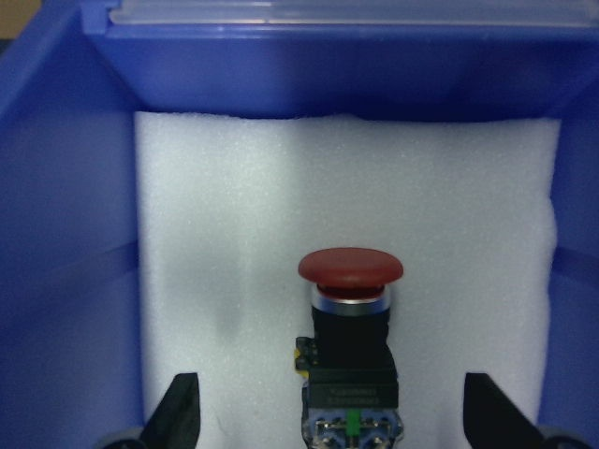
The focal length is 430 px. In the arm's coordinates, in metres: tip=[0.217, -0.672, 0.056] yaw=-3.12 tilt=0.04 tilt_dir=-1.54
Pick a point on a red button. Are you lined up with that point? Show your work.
Red button: pixel (348, 268)
Spot straight below the gripper: (335, 381)
Gap right in the picture ~ 0.004 m
Gap up in the picture ~ 0.044 m
Picture right, in the arm's axes = (cos(yaw), sin(yaw)) = (cos(-3.12), sin(-3.12)) = (-1.000, -0.022)
Picture up, in the arm's axes = (-sin(yaw), cos(yaw)) = (0.022, -1.000)
Move = gap right * picture right + gap up * picture up = 0.004 * (-1.000, -0.022) + 0.044 * (0.022, -1.000) = (-0.003, -0.044) m
Goal = tip + move = (0.217, -0.672) + (-0.003, -0.044) = (0.214, -0.716) m
Distance to move = sqrt((-0.003)**2 + (-0.044)**2) = 0.044 m
Lined up (within 0.02 m)? 0.044 >= 0.02, so no
